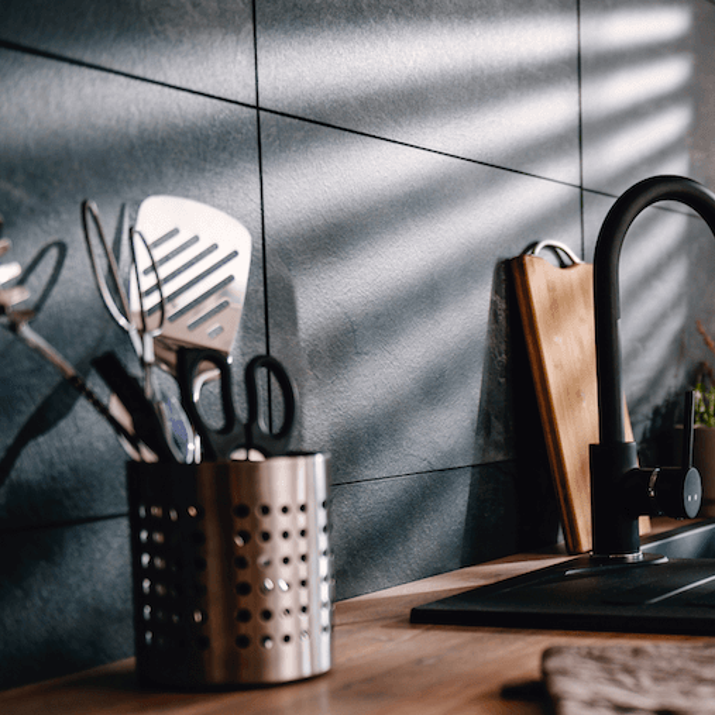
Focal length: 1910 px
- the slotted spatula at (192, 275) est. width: 0.09 metres.
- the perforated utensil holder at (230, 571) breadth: 0.13 metres.
